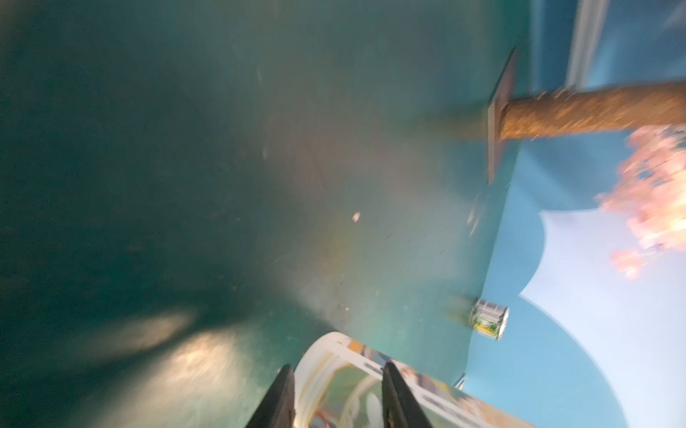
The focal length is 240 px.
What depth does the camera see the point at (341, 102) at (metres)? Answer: 0.13
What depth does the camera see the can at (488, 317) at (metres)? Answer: 0.51
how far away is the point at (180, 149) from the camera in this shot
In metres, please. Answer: 0.08
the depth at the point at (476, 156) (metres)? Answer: 0.33
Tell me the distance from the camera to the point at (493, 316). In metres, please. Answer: 0.50
